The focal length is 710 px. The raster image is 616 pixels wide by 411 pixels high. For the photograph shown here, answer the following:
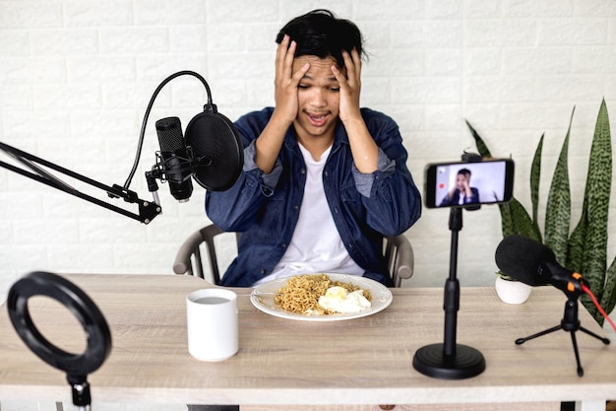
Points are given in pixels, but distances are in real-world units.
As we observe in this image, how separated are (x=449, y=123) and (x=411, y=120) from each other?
14 cm

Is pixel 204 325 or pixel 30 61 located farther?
pixel 30 61

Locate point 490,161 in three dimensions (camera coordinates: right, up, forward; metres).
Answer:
(0.33, 0.08, 1.29)

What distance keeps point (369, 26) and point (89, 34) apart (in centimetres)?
102

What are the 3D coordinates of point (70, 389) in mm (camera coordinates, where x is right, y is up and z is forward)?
(-435, -337, 1299)

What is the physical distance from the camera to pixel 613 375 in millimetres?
1339

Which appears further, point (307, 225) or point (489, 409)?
point (307, 225)

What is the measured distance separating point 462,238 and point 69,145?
5.03 feet

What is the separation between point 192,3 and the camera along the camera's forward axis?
2.54 m

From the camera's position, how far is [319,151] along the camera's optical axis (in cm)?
231

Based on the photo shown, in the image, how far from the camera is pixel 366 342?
148 cm

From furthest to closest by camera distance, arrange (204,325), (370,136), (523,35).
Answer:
(523,35)
(370,136)
(204,325)

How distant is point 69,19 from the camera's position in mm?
2564

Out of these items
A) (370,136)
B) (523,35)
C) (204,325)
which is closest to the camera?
(204,325)

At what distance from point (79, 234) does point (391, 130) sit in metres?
1.28

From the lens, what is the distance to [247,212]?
2182mm

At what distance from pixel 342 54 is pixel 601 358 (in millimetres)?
1133

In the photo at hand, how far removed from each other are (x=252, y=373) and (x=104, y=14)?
169cm

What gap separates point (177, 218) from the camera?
2.72 metres

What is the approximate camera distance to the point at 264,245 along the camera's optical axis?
2.28m

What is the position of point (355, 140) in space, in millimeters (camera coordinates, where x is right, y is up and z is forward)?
(140, 190, 2076)

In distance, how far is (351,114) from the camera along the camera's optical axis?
6.84ft

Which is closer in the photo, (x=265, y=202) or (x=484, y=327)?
(x=484, y=327)
